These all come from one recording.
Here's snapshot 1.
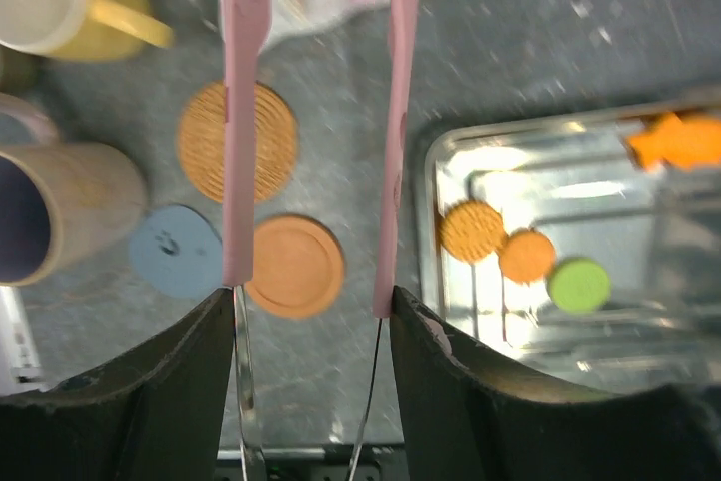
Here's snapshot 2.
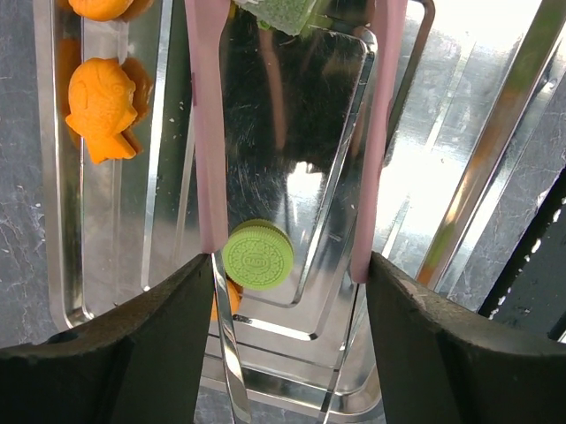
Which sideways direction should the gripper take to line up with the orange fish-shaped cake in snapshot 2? Left.
